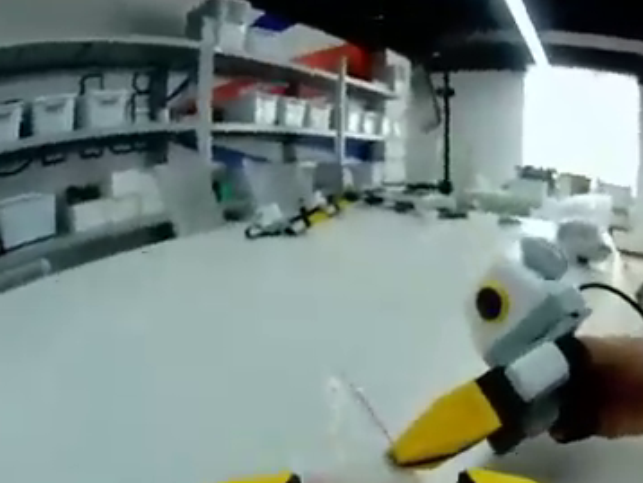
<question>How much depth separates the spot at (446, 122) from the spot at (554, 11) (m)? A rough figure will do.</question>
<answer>Close to 1.3 meters.</answer>
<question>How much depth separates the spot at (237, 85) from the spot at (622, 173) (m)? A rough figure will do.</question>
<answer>Close to 0.8 meters.</answer>
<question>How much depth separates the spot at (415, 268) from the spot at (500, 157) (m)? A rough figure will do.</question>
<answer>Close to 4.1 meters.</answer>
